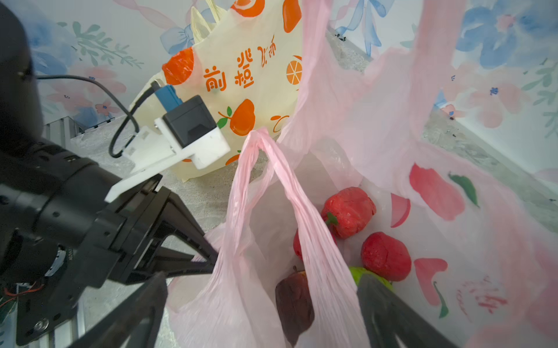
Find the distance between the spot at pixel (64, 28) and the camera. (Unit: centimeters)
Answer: 36.9 cm
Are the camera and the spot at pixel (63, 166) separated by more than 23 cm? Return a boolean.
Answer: false
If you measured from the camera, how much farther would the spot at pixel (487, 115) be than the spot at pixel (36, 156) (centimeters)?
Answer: 24.2 cm
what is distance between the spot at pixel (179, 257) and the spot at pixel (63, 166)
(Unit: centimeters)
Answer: 10.8 cm
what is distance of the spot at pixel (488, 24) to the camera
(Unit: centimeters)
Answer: 32.5 cm
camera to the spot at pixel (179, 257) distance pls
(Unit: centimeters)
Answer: 18.0 cm
